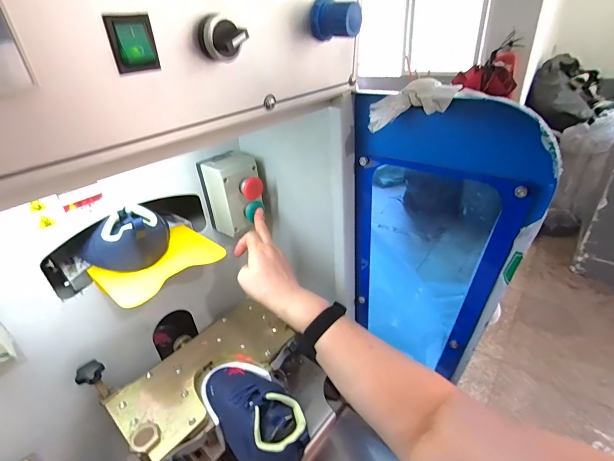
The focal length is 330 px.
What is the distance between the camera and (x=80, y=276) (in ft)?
1.554

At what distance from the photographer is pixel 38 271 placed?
416 mm

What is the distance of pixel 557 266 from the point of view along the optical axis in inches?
91.22

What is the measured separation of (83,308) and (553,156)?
0.596 meters

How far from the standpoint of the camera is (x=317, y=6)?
0.294 m

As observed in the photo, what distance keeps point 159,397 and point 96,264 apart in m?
0.221

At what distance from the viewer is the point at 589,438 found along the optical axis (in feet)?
4.388

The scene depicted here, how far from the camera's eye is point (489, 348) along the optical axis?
1.763 metres

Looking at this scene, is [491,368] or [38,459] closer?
[38,459]

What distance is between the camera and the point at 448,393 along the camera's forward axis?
349mm

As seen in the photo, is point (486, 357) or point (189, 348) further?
point (486, 357)

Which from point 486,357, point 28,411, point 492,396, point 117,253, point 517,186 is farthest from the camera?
point 486,357

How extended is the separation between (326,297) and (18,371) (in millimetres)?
445

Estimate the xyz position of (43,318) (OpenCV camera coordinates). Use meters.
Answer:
(-0.350, 0.117, 0.437)

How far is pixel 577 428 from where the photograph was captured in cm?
136.9

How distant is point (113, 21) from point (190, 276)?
18.97 inches

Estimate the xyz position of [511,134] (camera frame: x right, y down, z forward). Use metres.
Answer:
(0.197, -0.092, 0.315)

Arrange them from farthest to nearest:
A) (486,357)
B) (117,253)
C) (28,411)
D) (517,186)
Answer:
(486,357) > (28,411) > (117,253) > (517,186)

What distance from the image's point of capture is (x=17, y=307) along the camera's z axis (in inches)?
16.21

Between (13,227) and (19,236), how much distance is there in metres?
0.013

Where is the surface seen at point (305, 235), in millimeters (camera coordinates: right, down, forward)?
(-2, 9, 570)

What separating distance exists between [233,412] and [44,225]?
0.349 metres

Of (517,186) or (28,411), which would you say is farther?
(28,411)
